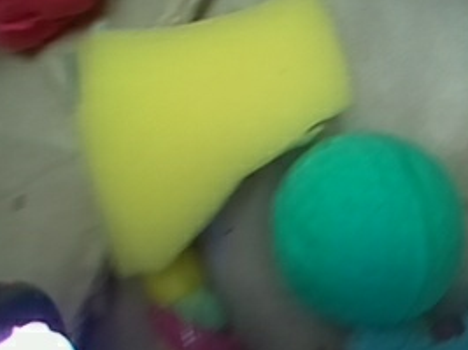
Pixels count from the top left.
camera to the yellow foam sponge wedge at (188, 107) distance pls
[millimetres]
From the viewpoint of this photo, the yellow foam sponge wedge at (188, 107) is 106 mm away.
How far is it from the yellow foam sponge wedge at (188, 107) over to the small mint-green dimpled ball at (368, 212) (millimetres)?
Straight-line distance, the yellow foam sponge wedge at (188, 107) to the small mint-green dimpled ball at (368, 212): 38 mm.
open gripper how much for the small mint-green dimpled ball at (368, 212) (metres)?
To fit around the small mint-green dimpled ball at (368, 212), the fingers should spread 0.037 m.
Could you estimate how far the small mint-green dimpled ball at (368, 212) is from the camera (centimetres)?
The distance from the camera to the small mint-green dimpled ball at (368, 212) is 10.7 cm.
